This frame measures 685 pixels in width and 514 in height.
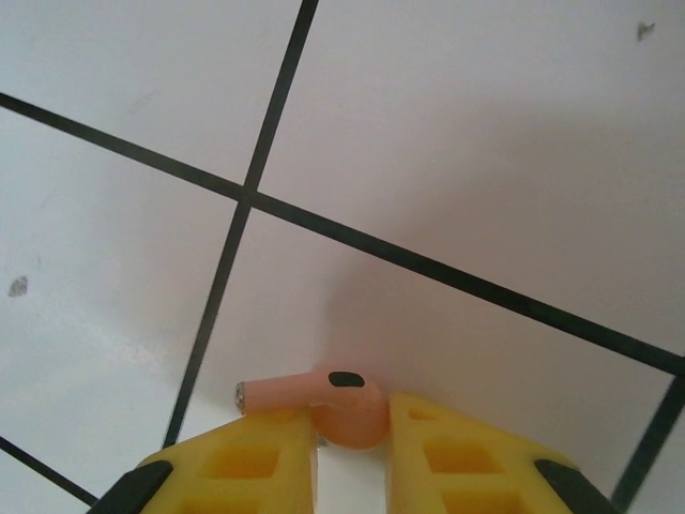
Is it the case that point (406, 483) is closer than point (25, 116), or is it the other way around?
point (406, 483)

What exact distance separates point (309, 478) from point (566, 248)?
2.55 inches

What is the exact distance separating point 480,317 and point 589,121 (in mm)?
44

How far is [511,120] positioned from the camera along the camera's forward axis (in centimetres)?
8.5

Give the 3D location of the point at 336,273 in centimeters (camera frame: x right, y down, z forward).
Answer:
(-0.1, 0.3, 9.6)

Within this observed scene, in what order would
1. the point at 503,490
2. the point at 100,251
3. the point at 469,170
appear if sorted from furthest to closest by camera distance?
1. the point at 100,251
2. the point at 469,170
3. the point at 503,490

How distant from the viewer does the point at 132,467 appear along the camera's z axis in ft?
0.383

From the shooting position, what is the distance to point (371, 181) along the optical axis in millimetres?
93

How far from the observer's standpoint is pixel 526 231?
86 mm

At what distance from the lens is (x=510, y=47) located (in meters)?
0.084

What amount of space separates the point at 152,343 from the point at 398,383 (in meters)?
0.066

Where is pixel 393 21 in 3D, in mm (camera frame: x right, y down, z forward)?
(11, -51, 90)

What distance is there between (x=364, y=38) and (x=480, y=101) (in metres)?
0.029

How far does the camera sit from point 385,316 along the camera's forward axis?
95 millimetres

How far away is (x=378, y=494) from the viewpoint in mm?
98

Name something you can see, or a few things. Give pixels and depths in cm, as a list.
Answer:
- worktop (482, 129): 8.7 cm

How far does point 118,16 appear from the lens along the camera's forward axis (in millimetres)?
108

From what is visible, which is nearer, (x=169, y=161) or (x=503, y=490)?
(x=503, y=490)
